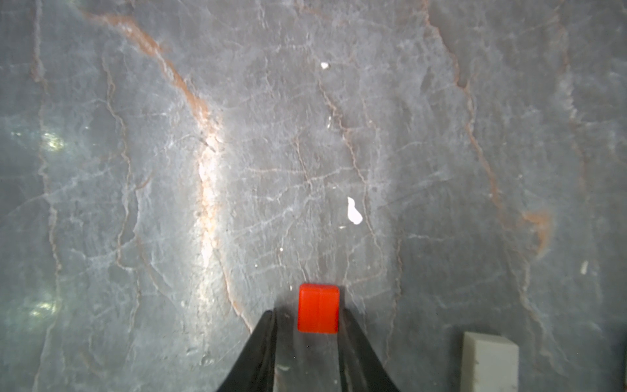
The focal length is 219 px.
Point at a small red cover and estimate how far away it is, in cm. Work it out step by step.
Position in the image: (319, 307)
Edge pixels: (298, 307), (338, 309)
Span in the image = √((338 - 298)² + (309 - 307)²) = 40 px
True span ≈ 1.7 cm
Depth = focal length × true span / span in the image = 219 × 1.7 / 40 = 9.3 cm
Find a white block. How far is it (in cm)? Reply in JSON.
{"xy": [490, 361], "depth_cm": 8.9}
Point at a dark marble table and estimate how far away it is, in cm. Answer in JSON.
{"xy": [306, 152], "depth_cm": 10.1}
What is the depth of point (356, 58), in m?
0.10
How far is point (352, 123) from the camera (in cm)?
10.1
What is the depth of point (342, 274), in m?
0.10
